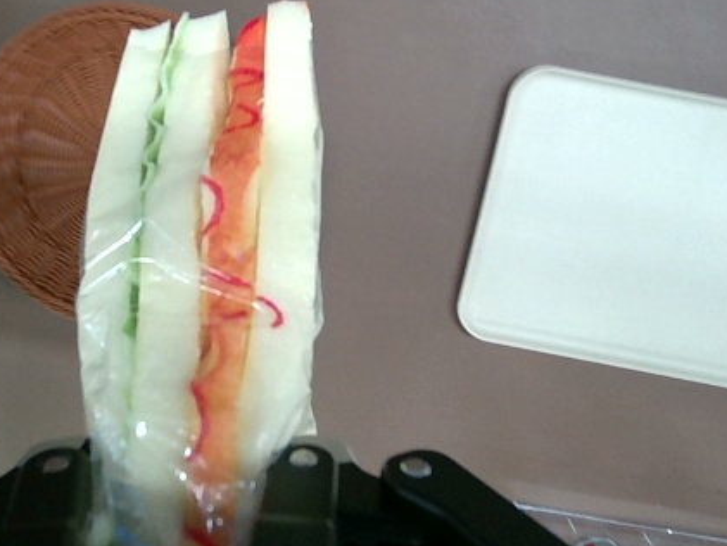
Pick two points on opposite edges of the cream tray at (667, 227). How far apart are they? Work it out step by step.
Physical size ≈ 26.9 cm
Edge pixels: (639, 370), (693, 93)
Size in pixels = √((693 − 639)² + (370 − 93)²) = 282 px
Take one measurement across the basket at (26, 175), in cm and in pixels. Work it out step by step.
Physical size ≈ 25.4 cm
Edge pixels: (0, 266), (89, 5)
Size in pixels = √((89 − 0)² + (266 − 5)²) = 276 px
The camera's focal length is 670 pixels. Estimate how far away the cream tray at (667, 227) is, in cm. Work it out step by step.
Distance = focal length × physical size / size in pixels = 670 × 26.9 / 282 = 63.9 cm
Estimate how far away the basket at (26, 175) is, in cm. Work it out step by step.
Distance = focal length × physical size / size in pixels = 670 × 25.4 / 276 = 61.7 cm
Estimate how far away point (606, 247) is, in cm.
63.4
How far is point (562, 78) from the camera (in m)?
0.611
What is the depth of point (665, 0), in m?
0.596
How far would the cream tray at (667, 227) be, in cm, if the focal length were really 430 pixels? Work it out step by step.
Distance = focal length × physical size / size in pixels = 430 × 26.9 / 282 = 41.0 cm
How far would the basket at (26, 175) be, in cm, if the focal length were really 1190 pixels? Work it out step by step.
Distance = focal length × physical size / size in pixels = 1190 × 25.4 / 276 = 109.5 cm
